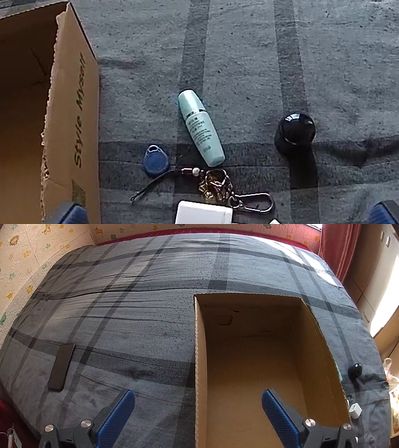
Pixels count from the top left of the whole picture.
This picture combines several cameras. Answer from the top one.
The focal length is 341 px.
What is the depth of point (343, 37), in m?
0.422
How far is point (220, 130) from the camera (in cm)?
35.8
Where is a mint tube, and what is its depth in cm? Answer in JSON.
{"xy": [202, 127], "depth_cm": 33.7}
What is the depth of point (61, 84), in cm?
26.7
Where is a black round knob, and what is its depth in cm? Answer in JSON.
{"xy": [294, 133], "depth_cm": 32.2}
